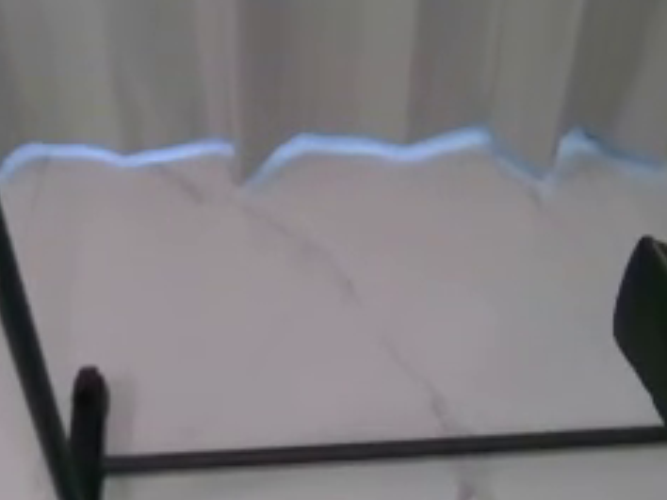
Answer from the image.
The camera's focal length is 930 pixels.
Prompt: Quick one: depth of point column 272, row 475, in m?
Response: 0.95

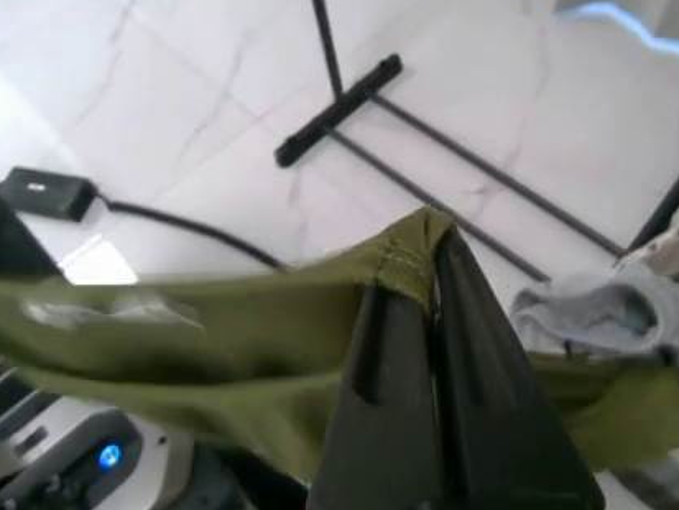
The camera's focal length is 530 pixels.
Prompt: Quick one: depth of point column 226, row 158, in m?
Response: 1.29

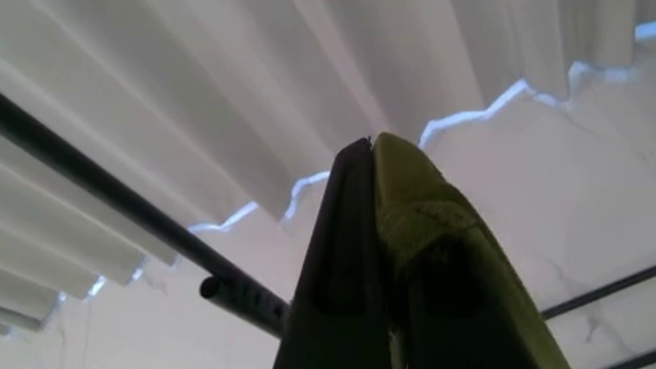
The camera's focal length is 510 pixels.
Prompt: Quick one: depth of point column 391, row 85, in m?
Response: 1.21

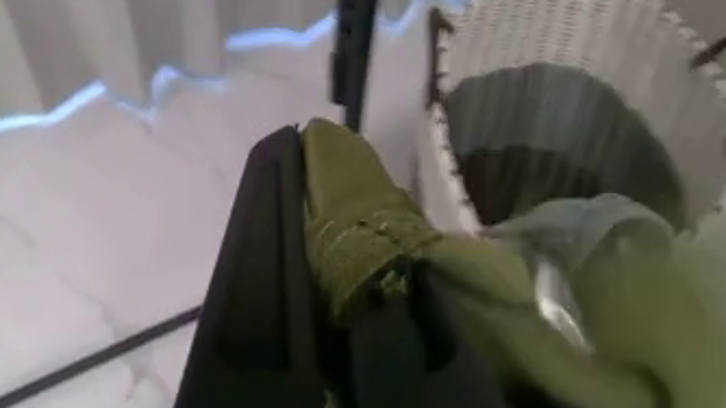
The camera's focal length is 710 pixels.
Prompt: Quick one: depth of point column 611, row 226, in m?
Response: 0.62

